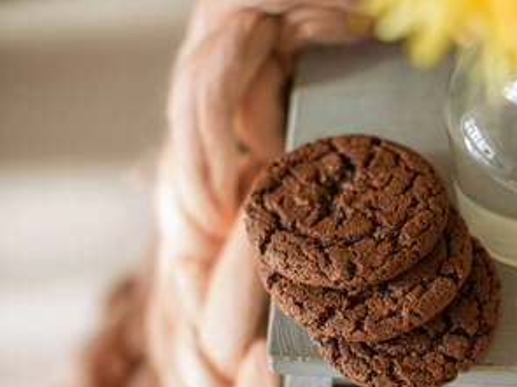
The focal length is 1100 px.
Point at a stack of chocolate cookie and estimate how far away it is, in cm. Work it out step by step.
Position in the image: (374, 263)
Endpoints: (284, 154), (461, 370)
Apparent size = sqrt((461 - 284)**2 + (370 - 154)**2) = 279 px
True size ~ 9.9 cm
Depth = focal length * true size / apparent size = 1100 * 9.9 / 279 = 39.0 cm
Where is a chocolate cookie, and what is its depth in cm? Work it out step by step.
Position in the image: (346, 212)
Endpoints: (246, 223), (447, 200)
Apparent size = sqrt((447 - 246)**2 + (223 - 200)**2) = 202 px
True size ~ 7.3 cm
Depth = focal length * true size / apparent size = 1100 * 7.3 / 202 = 39.8 cm
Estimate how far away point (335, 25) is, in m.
0.479
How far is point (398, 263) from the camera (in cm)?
38.2
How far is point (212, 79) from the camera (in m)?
0.473
